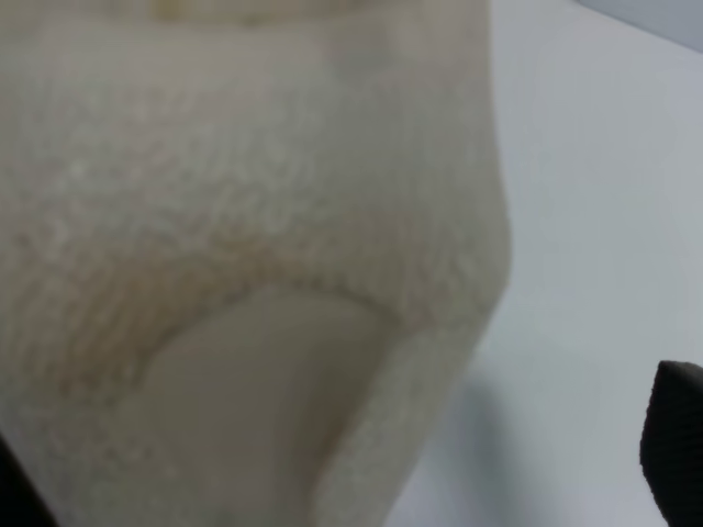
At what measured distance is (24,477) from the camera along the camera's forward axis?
3.83 inches

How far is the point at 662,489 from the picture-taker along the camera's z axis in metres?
0.121

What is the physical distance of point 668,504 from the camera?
0.118 meters

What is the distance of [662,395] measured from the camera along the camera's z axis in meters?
0.120

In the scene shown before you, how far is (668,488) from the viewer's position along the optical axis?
0.118m

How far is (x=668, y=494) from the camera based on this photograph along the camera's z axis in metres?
0.118
